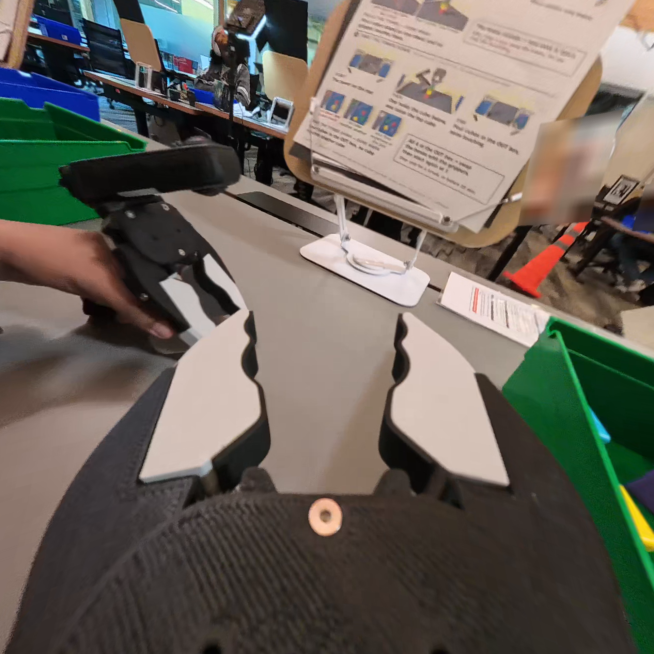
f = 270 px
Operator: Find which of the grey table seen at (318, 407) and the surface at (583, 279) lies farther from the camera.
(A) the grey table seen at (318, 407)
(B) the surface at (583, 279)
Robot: B
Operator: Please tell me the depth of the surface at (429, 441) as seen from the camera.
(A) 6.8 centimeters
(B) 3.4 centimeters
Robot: A
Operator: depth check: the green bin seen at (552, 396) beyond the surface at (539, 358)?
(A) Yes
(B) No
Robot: B
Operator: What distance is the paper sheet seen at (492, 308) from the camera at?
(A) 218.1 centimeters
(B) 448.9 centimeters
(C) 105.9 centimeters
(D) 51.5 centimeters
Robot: D
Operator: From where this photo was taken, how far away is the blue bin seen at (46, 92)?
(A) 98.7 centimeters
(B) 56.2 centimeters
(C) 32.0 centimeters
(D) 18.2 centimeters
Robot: B
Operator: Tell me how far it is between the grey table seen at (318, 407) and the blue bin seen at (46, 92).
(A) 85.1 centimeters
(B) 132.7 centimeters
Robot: A
